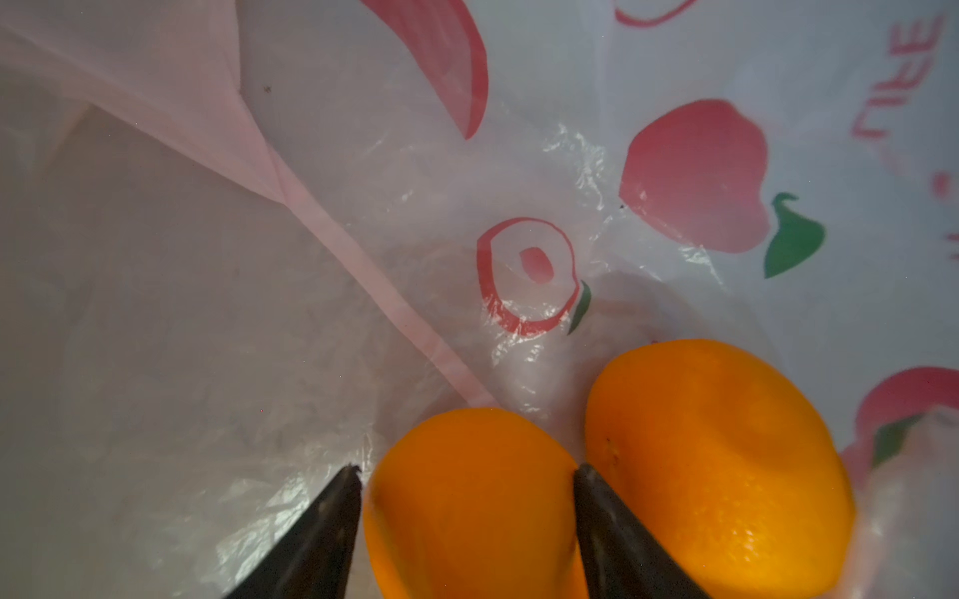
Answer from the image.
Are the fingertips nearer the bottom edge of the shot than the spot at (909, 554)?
No

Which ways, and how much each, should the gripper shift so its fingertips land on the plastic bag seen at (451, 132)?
Left: 0.5 centimeters; up: 8.2 centimeters; forward: 8.4 centimeters

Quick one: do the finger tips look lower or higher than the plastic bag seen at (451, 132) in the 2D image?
Lower

